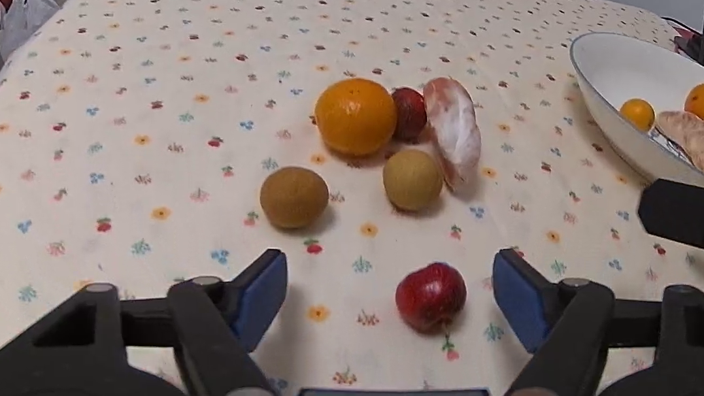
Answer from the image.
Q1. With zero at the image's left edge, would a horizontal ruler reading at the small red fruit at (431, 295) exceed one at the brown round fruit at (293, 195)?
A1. Yes.

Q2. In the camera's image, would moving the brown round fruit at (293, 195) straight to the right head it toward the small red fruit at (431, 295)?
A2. Yes.

